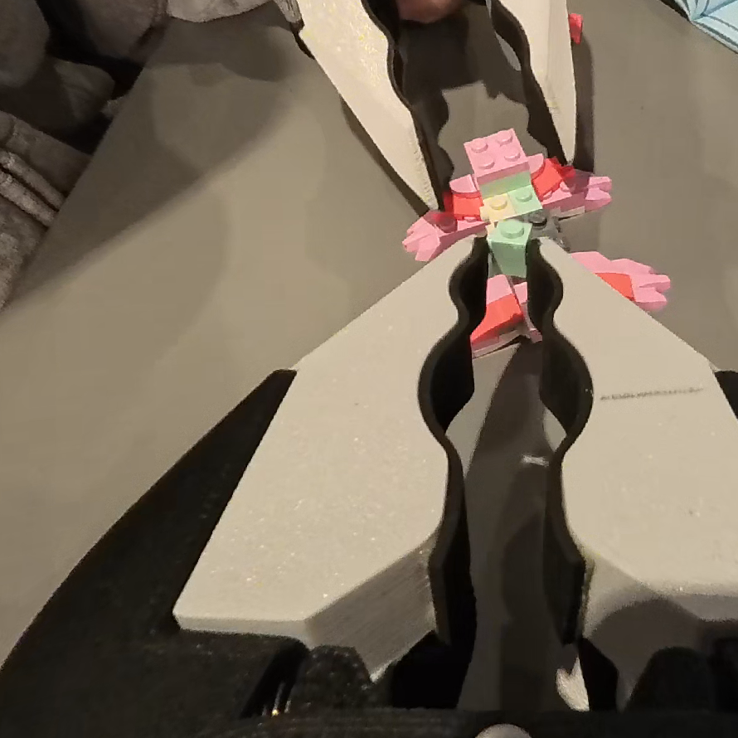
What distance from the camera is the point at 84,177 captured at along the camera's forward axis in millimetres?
291

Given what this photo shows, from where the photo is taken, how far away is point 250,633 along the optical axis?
7.0 centimetres

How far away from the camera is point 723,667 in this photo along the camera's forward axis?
0.058 m

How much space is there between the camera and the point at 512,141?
18.9cm

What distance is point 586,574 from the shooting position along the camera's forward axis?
0.069m

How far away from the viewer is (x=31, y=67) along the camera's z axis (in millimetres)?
307

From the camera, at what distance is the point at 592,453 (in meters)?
0.080
